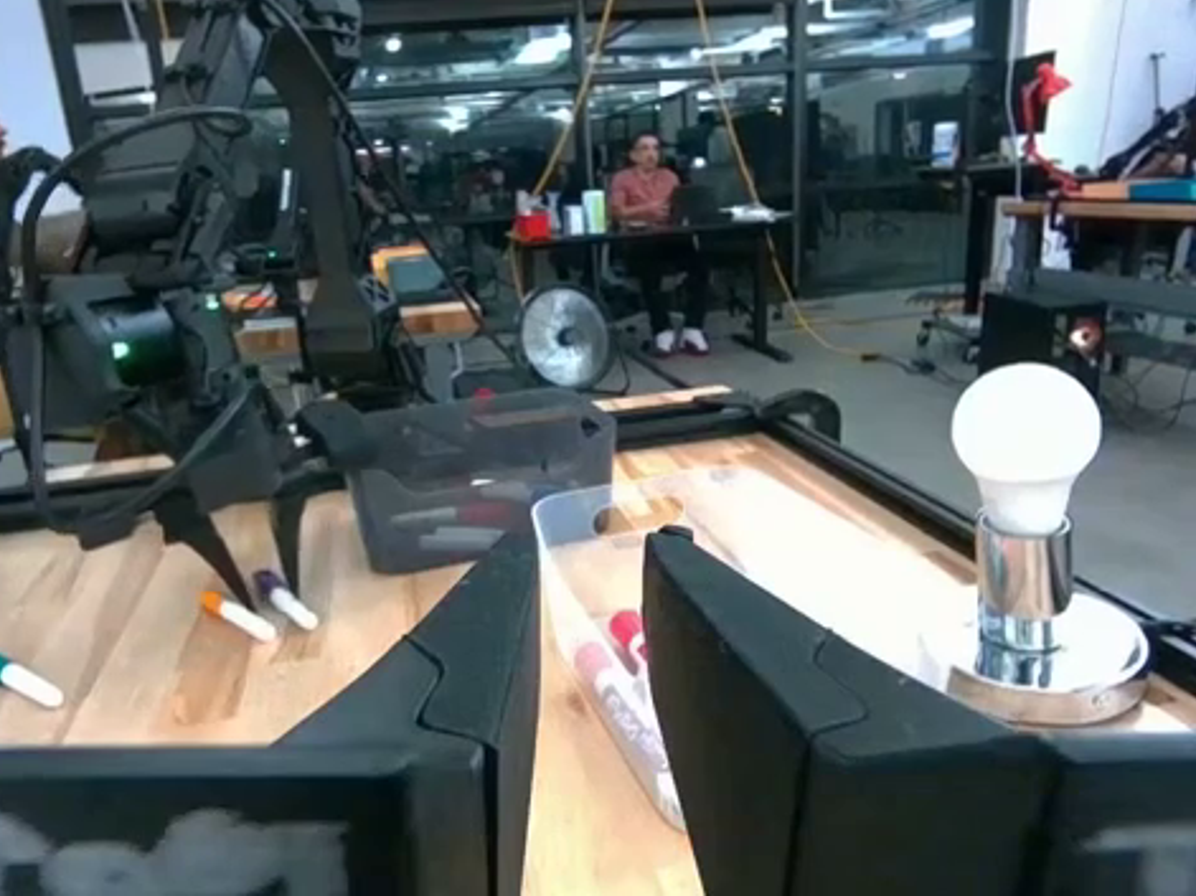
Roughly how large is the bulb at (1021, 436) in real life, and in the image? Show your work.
Physical size ≈ 7.1 cm
Edges: (985, 512), (1054, 368)
Size in pixels = √((1054 - 985)² + (512 - 368)²) = 160 px
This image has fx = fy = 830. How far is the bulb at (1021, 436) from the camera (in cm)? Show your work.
Distance from the camera = focal length · physical size / size in pixels = 830 · 7.1 / 160 = 36.8 cm
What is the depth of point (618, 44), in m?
3.869
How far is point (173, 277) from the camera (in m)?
0.450
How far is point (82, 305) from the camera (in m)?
0.413
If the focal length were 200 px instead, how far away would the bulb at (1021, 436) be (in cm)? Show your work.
Distance from the camera = focal length · physical size / size in pixels = 200 · 7.1 / 160 = 8.9 cm
